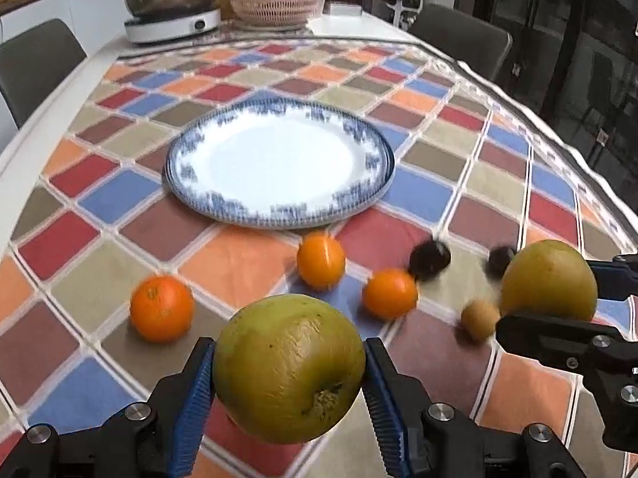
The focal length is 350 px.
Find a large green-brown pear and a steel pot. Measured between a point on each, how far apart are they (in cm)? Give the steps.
Large green-brown pear: at (290, 368), depth: about 9.1 cm
Steel pot: at (173, 12), depth: about 64.6 cm
Difference across the image: about 66.1 cm
Depth difference = 64.6 - 9.1 = 55.5 cm
Total distance = sqrt(difference across the image^2 + depth difference^2) = sqrt(66.1^2 + 55.5^2) = 86.3 cm
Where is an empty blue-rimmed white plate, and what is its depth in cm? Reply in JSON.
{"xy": [202, 203], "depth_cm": 27.2}
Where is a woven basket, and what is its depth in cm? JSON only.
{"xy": [276, 4], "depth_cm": 64.5}
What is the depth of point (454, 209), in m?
0.295
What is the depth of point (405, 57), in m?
0.626
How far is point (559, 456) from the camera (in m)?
0.052
